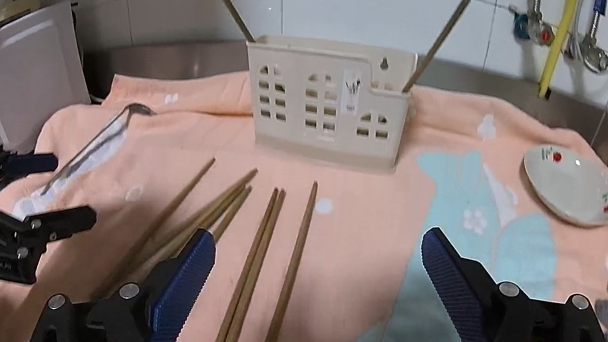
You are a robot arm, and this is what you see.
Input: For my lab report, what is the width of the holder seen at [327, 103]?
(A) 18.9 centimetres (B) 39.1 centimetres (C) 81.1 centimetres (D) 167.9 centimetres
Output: A
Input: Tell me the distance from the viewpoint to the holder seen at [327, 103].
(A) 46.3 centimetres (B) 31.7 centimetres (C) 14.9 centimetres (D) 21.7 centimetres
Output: B
